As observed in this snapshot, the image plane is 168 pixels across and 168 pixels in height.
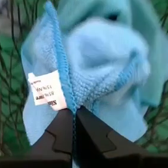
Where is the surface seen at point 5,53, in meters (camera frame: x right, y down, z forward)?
(-0.122, -0.049, 0.287)

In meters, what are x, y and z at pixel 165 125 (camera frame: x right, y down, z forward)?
(0.116, 0.061, 0.302)

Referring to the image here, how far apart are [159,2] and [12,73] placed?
243 mm

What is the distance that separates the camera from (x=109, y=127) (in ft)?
0.259

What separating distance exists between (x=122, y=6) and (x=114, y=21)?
16 mm

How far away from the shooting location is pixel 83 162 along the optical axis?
0.082m

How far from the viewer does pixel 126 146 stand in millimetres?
65

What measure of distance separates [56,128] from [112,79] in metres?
0.041

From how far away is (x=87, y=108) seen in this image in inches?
4.06

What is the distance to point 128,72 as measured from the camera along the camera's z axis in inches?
4.10

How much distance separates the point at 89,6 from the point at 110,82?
140 mm

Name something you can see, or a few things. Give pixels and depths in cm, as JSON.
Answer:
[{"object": "blue towel", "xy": [100, 67], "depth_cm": 10.8}]

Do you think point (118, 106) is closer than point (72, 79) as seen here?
No

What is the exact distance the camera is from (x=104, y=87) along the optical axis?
0.101 metres

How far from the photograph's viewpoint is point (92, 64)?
0.112 meters

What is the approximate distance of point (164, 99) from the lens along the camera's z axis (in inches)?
12.45

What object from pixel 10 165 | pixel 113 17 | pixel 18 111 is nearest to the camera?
pixel 10 165

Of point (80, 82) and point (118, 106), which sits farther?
point (118, 106)
